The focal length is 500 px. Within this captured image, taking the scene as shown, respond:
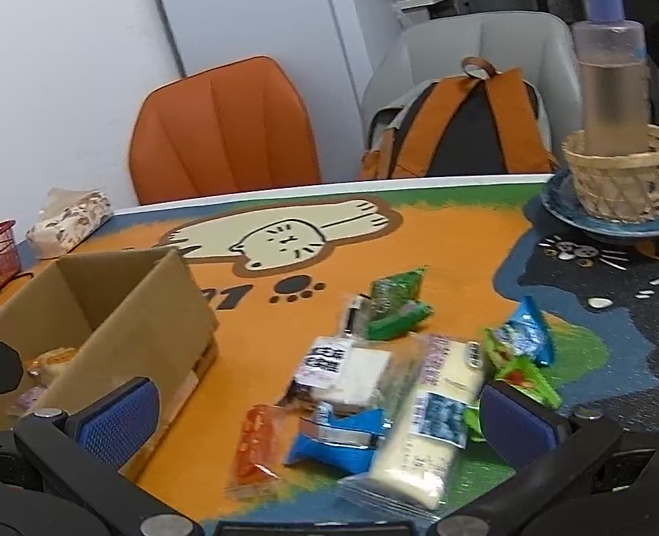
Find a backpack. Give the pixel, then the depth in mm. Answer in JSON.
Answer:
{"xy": [464, 124], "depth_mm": 816}

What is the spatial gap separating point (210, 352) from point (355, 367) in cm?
13.3

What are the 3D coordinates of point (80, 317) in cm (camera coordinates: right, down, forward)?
(-23.9, 4.8, 44.3)

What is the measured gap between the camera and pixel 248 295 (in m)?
0.487

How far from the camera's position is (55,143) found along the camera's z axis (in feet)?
3.269

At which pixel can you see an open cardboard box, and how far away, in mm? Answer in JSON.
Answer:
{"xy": [161, 316], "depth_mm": 335}

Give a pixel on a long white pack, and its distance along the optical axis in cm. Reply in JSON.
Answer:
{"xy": [431, 428], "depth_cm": 25.9}

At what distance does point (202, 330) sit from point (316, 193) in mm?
342

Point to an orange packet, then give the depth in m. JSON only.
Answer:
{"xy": [256, 451], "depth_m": 0.284}

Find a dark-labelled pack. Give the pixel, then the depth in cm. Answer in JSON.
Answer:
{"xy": [343, 367], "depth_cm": 32.5}

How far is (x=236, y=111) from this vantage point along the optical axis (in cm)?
121.0

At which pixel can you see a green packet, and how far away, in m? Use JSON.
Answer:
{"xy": [393, 303], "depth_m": 0.368}

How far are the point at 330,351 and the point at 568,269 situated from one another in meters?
0.213

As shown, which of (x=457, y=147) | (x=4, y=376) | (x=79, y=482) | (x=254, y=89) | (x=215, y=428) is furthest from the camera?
(x=254, y=89)

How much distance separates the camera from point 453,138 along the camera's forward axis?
0.817 metres

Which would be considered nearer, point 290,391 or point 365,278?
point 290,391

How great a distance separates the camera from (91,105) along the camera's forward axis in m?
1.079

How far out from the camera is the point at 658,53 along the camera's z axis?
53.28 inches

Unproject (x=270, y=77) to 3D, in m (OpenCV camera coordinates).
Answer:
(-0.143, -0.465, 1.168)

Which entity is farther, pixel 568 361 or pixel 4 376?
pixel 568 361

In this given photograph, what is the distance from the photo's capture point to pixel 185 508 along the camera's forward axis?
0.280 metres

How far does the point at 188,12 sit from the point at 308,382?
123.3 centimetres

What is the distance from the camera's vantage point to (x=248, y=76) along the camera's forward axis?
118.9cm
